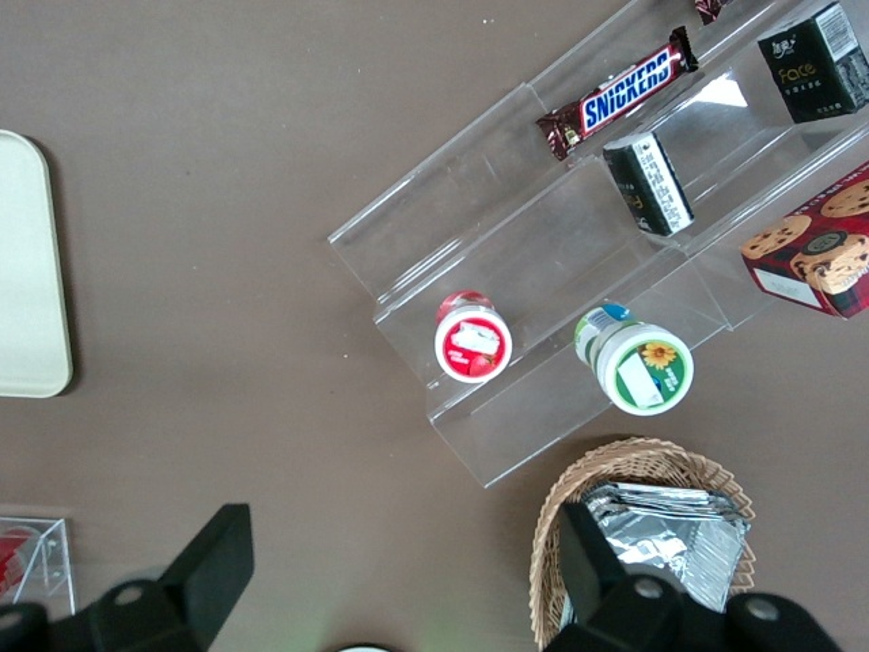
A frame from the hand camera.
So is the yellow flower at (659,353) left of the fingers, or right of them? Right
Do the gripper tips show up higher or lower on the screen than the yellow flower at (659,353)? Lower
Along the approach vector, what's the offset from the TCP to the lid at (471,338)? 22 centimetres
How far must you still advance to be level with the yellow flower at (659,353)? 16 centimetres
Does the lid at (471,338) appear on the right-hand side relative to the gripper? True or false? True
